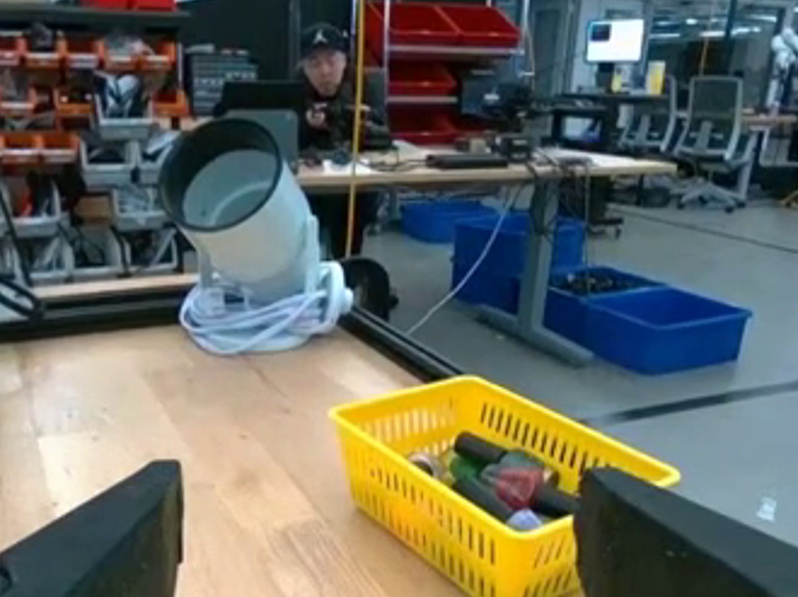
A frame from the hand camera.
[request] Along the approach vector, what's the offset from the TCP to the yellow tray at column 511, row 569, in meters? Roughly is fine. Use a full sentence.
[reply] The forward offset of the yellow tray at column 511, row 569 from the gripper's fingertips along the gripper's axis is 0.19 m.
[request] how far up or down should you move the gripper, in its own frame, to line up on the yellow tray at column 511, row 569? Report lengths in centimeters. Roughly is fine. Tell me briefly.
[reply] Move the gripper 15 cm down.
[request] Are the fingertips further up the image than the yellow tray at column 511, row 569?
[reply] Yes.
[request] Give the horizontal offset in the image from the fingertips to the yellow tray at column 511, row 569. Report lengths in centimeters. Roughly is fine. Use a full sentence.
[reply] Measured left/right from the fingertips, the yellow tray at column 511, row 569 sits 8 cm to the right.
